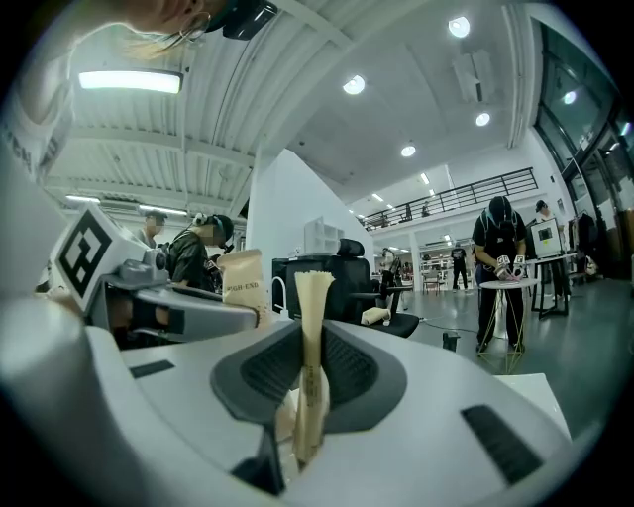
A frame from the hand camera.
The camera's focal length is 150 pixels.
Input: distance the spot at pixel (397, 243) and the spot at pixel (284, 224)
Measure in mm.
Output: 4630 millimetres
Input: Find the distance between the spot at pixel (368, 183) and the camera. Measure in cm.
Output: Somewhere near 613.3 centimetres.
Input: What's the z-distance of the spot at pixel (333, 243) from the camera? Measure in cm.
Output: The camera is 287.4 centimetres from the spot at pixel (333, 243).
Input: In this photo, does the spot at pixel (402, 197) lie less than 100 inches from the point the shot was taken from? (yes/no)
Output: no
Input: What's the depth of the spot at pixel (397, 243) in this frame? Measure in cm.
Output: About 540.4 centimetres from the camera.
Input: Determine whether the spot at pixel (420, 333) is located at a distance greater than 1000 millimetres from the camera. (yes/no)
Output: yes
